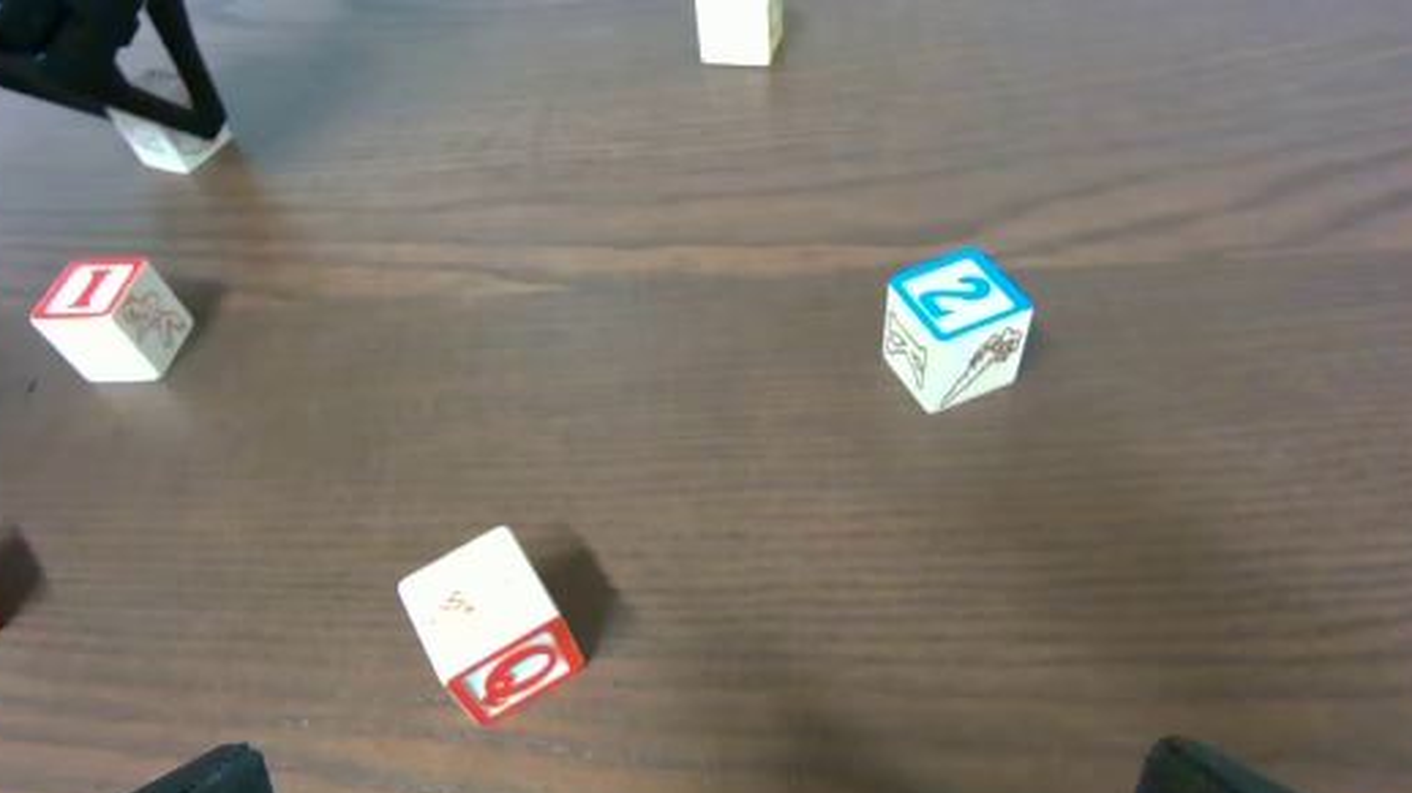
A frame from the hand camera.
Judging by the image, which way, down or up, should the block at (x=486, y=617) go to reach the white cube at (x=958, y=322)? up
To end up at the block at (x=486, y=617), should the white cube at (x=958, y=322) be nudged left or right? left
Does the white cube at (x=958, y=322) measure less than 2.6 inches in width? yep
From this view, does the block at (x=486, y=617) appear narrower than 2.8 inches? yep
